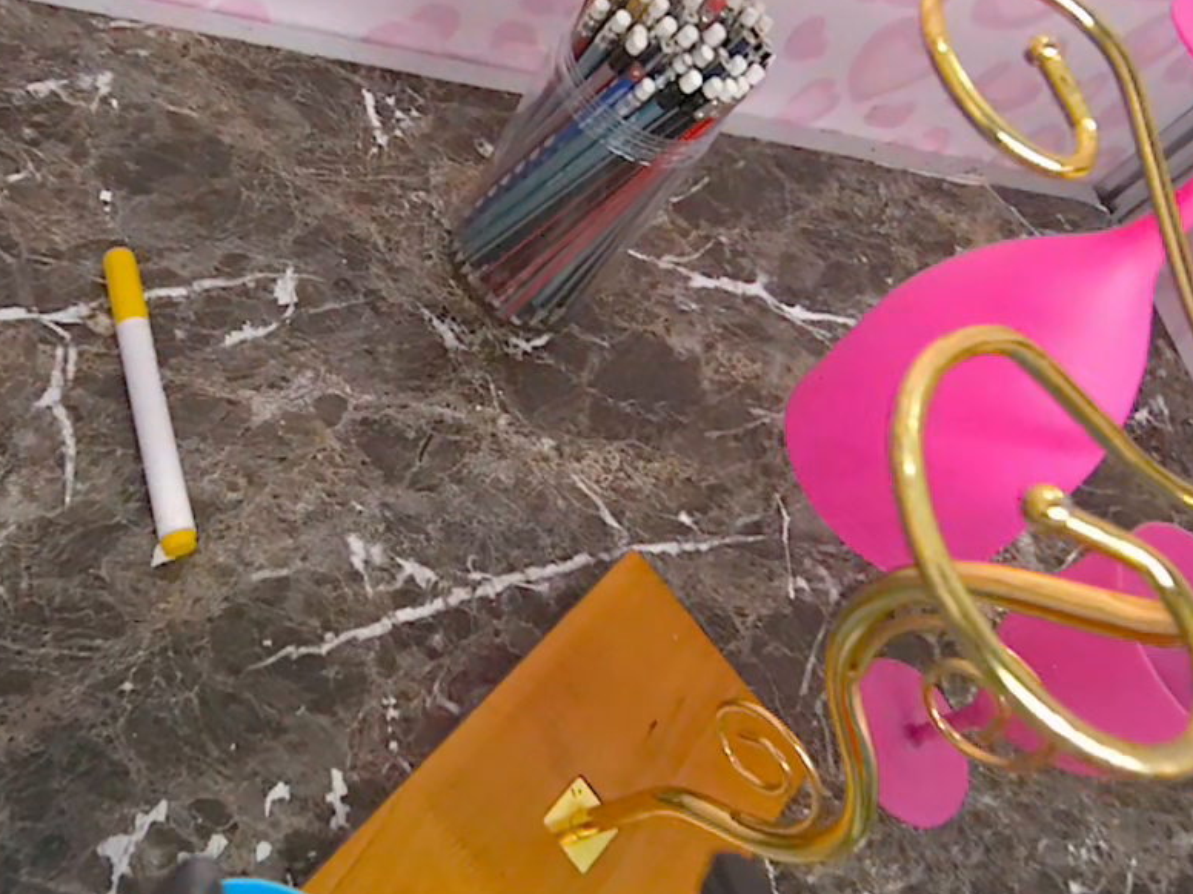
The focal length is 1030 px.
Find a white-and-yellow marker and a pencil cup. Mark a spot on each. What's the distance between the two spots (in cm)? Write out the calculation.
White-and-yellow marker: at (120, 258), depth ≈ 47.8 cm
Pencil cup: at (612, 129), depth ≈ 44.8 cm
Gap in the image plane ≈ 22.8 cm
Depth gap = 47.8 - 44.8 = 3.0 cm
Straight-line distance = √(gap in the image plane² + depth gap²) = √(22.8² + 3.0²) = 23.0 cm
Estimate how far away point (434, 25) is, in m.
0.648
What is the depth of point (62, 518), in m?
0.425
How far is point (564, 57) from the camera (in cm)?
46.2
